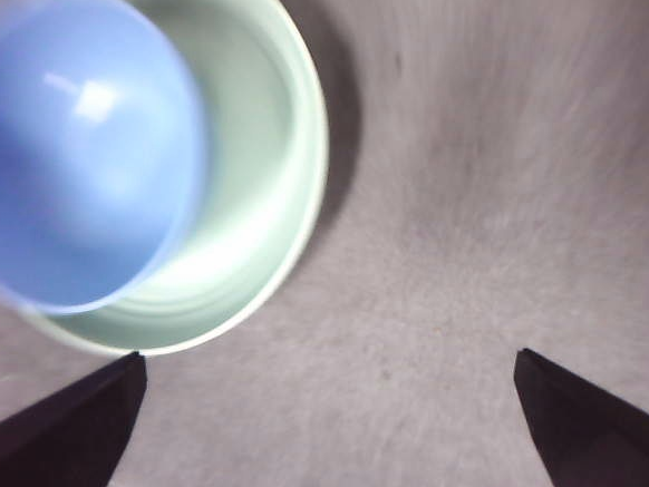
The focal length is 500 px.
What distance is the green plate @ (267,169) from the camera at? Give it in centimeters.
roughly 26.2 cm
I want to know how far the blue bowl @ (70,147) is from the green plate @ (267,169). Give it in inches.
roughly 4.3 in
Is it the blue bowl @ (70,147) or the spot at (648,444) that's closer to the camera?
the spot at (648,444)
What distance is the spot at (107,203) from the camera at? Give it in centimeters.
roughly 27.5 cm
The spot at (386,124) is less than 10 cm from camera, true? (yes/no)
no
